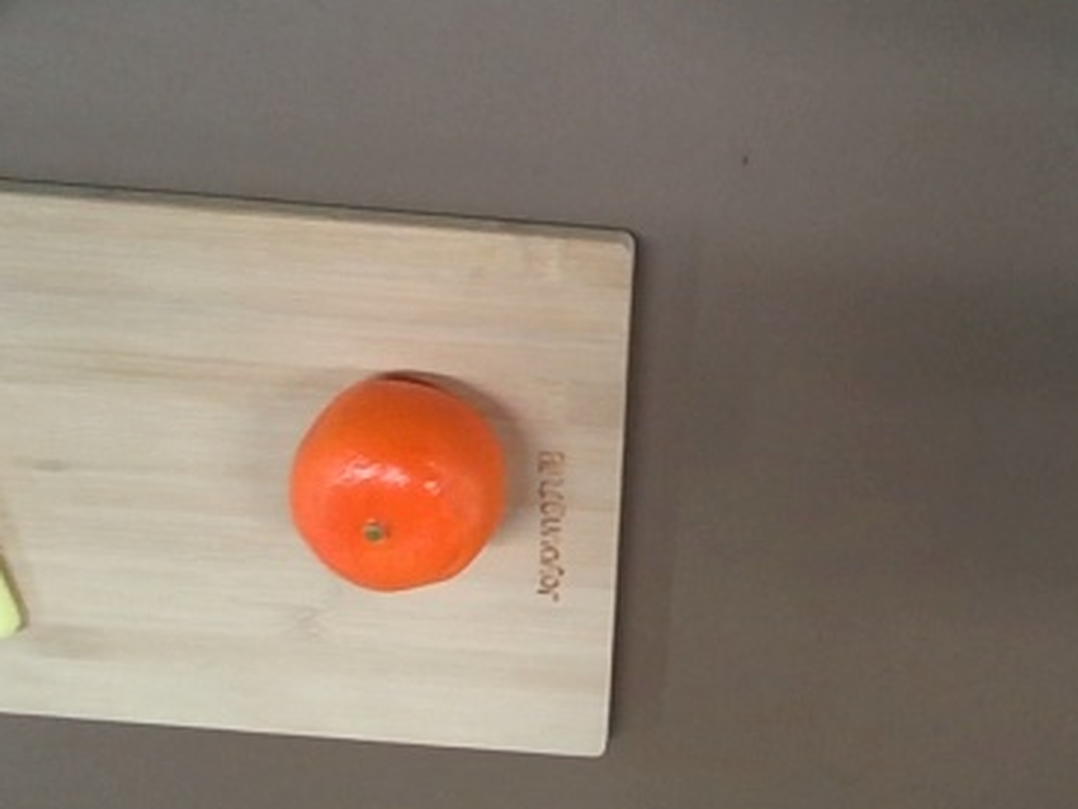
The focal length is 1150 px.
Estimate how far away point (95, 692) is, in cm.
50.2
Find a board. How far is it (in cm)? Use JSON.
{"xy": [131, 459], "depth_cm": 44.3}
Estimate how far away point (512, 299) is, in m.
0.41
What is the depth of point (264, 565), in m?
0.47
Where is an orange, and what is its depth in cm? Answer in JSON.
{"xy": [400, 479], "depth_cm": 38.5}
